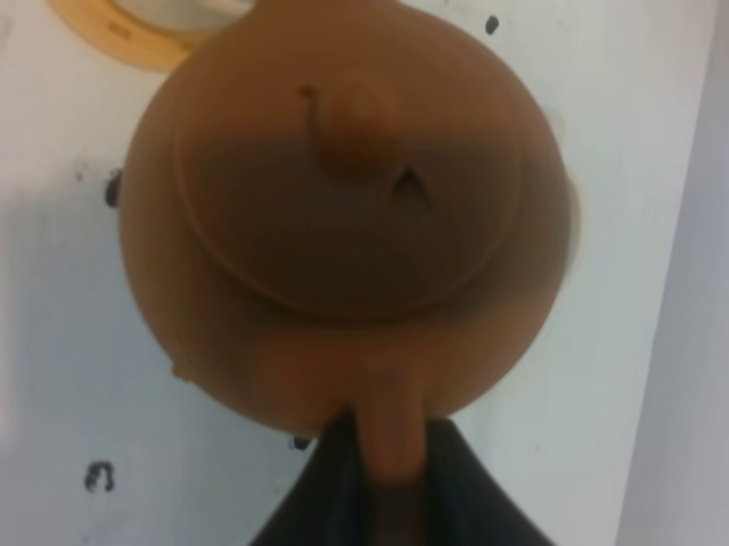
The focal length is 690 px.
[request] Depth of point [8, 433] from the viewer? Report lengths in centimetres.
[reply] about 17.8 centimetres
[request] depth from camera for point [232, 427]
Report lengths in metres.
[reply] about 0.224 metres
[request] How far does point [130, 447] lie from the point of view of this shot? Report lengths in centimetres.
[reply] about 20.1 centimetres
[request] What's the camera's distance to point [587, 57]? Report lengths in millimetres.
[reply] about 324 millimetres
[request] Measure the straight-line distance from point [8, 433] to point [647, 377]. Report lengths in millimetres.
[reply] about 359 millimetres
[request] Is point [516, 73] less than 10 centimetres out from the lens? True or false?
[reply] false
